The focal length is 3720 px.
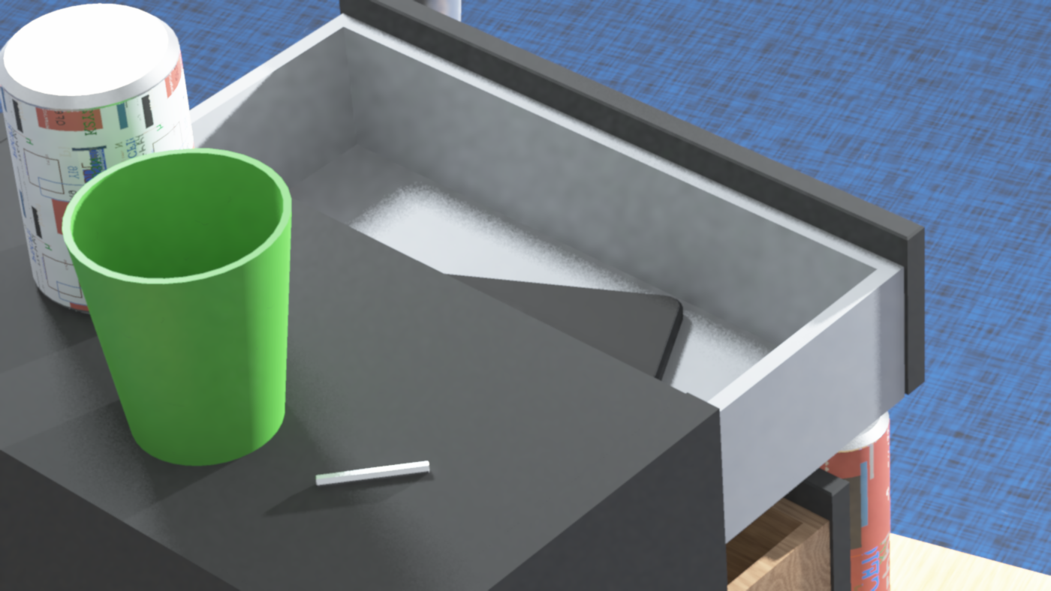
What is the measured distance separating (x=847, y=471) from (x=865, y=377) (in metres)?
0.337

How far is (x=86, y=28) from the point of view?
150.6cm

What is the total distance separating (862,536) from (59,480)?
62.0 centimetres

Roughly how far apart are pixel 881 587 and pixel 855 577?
2.3 cm

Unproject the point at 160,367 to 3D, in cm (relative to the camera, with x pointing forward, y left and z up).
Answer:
(141.6, 13.9, -2.7)

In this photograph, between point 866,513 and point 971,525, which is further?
point 971,525

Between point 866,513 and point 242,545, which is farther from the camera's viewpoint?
point 866,513

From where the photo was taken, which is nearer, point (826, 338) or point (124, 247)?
point (124, 247)

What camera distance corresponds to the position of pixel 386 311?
5.002 ft

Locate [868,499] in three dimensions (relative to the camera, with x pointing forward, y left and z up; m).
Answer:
(1.941, -0.179, -0.106)

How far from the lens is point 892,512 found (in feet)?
10.703

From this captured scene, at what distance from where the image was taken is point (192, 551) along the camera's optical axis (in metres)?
1.413

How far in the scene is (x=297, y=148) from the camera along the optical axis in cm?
177.0

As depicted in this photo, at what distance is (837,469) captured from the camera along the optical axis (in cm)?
192.4

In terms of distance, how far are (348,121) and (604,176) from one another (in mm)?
167

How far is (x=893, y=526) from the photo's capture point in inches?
127.87

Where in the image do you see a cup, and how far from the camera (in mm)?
(194, 329), 1401 mm

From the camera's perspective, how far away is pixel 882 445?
192.9 cm
